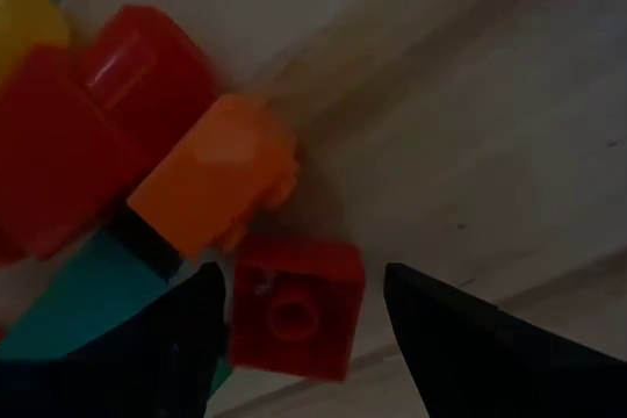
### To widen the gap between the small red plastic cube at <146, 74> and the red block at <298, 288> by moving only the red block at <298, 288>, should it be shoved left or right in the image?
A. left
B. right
B.

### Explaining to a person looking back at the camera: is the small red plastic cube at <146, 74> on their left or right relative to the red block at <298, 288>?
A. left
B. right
B.

